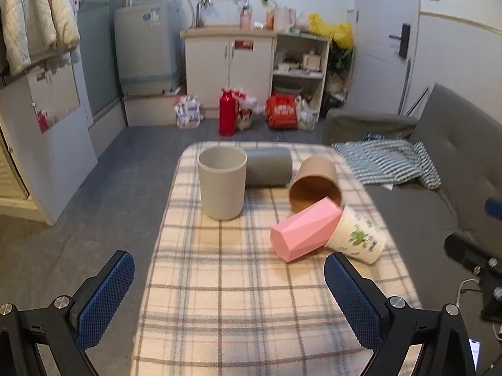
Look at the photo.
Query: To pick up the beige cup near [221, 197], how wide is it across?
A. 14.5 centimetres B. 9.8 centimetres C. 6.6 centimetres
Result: C
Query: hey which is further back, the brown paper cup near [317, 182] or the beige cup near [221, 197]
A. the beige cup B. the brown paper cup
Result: B
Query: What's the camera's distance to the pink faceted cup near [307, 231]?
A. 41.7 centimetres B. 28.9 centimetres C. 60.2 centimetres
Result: B
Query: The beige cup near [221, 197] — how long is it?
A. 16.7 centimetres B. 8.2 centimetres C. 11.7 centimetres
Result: C
